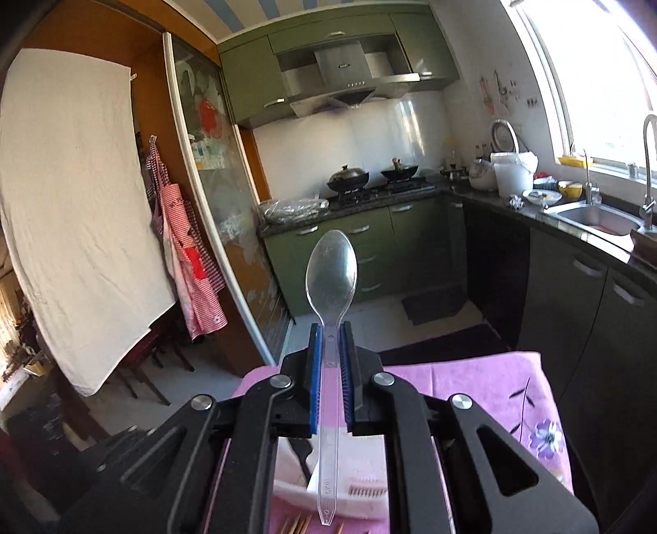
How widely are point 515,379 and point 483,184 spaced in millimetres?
1200

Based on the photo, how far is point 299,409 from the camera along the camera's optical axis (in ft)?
0.239

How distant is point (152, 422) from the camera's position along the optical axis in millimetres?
1202

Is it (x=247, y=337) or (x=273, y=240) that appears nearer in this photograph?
(x=247, y=337)

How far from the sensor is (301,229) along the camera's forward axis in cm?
167.7

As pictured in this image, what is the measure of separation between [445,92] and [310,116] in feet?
4.017

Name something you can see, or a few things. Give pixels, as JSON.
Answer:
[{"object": "clear plastic spoon", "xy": [331, 279]}, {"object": "holder", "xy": [369, 493]}, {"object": "sink counter", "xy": [595, 222]}]

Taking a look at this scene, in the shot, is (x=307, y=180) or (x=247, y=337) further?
(x=307, y=180)

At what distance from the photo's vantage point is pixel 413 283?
5.972ft

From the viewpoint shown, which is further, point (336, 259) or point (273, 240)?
point (273, 240)

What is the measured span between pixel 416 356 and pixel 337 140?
1.732 m

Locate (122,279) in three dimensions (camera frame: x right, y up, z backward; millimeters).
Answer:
(-850, -35, -802)

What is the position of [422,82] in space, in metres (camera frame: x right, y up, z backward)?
(0.734, 1.435, -1.427)

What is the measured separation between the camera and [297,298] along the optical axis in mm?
1908

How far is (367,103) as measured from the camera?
1789 millimetres

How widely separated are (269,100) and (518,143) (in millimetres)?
1689

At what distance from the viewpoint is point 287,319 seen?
1.915 metres

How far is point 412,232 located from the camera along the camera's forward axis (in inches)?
64.99
